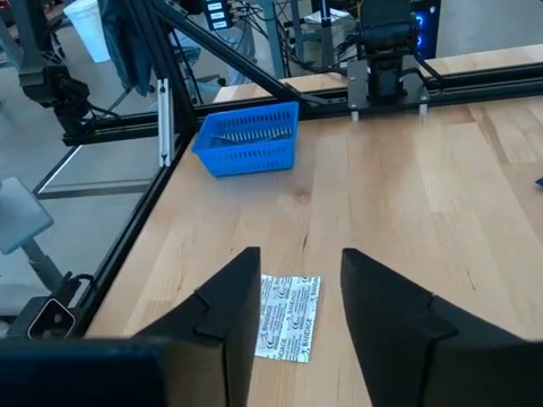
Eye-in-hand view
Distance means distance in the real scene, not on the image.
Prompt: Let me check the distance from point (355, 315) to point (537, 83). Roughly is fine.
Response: About 64 centimetres

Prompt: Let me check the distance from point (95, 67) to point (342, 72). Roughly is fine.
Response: About 376 centimetres

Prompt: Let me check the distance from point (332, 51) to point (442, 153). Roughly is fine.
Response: About 272 centimetres

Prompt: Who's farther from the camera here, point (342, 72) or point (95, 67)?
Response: Point (95, 67)

